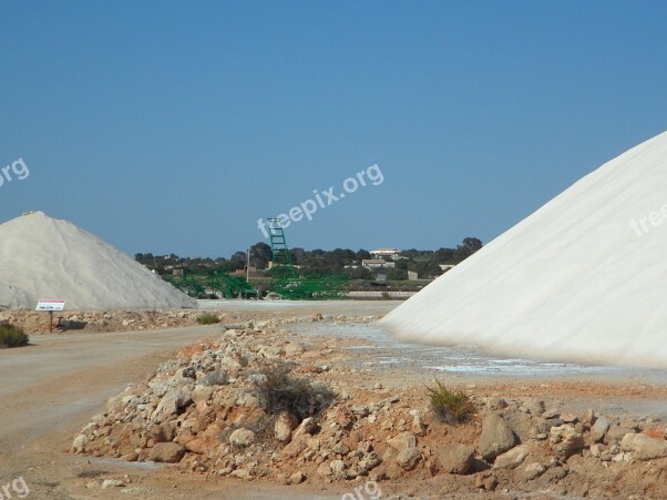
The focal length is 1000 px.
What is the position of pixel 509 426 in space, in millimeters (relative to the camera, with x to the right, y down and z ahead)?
(1611, 1617, 9159)

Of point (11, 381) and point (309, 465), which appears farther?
point (11, 381)

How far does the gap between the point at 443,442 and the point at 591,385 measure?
330cm

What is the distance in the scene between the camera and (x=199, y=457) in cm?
1032

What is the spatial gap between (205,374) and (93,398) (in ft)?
13.3

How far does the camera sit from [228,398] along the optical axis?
11.0 metres

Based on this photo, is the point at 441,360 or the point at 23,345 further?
the point at 23,345

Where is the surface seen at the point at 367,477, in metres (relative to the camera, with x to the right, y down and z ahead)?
(0.31, 2.08, 9.14)

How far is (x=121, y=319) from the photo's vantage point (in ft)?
133

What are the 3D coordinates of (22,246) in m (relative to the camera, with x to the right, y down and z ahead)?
(-16.12, -0.17, 52.00)

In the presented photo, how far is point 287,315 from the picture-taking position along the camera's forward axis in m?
38.9

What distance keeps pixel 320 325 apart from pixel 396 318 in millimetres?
2223

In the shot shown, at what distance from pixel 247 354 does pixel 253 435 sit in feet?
21.7

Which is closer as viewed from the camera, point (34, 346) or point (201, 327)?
point (34, 346)

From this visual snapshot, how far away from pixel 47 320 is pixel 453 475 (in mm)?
32493

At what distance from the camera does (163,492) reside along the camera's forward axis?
29.8ft

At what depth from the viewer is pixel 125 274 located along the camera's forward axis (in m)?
52.1

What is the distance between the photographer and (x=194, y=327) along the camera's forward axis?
37.1 metres

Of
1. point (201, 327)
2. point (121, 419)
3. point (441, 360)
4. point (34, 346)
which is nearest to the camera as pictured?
point (121, 419)

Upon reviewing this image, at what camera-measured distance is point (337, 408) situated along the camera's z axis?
10.3m

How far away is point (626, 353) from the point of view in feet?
48.6

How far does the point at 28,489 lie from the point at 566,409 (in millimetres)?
5168

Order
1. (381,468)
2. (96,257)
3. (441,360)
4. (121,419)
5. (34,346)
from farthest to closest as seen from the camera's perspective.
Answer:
(96,257) > (34,346) > (441,360) > (121,419) > (381,468)
